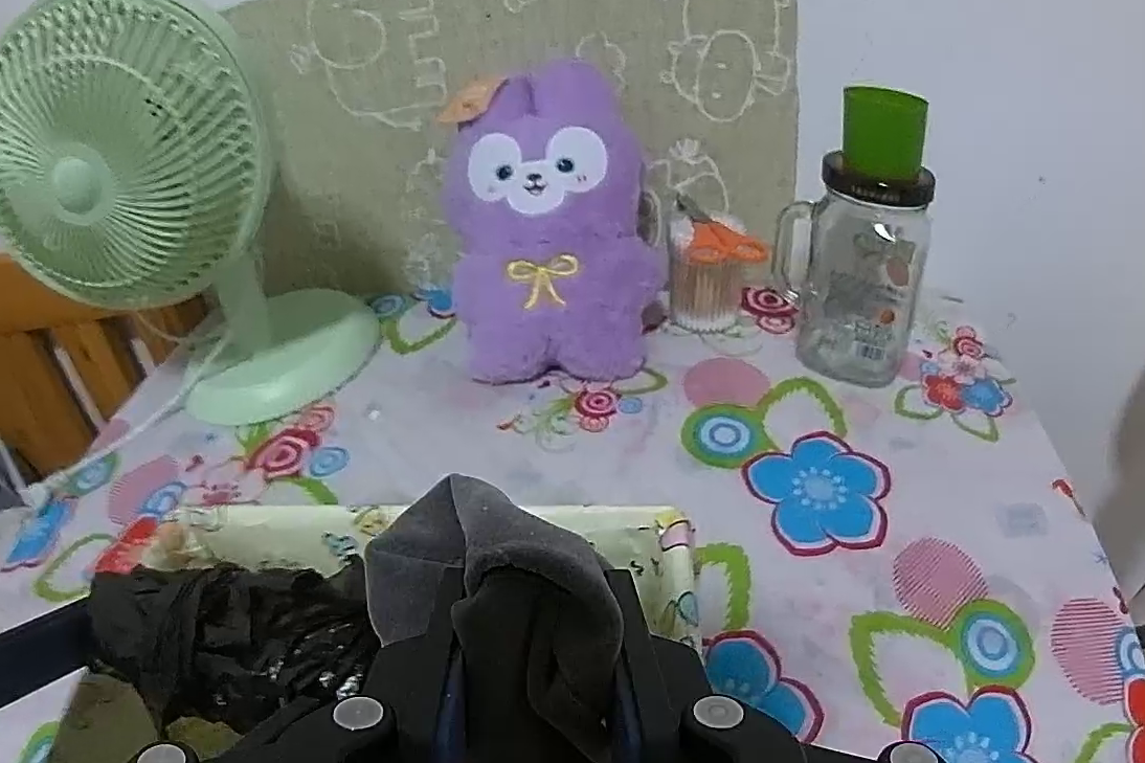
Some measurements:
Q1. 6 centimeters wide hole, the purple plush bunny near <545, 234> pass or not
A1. no

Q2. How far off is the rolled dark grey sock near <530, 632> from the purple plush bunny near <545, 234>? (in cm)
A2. ~32.7 centimeters

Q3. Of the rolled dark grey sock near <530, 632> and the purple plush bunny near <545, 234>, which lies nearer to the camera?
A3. the rolled dark grey sock

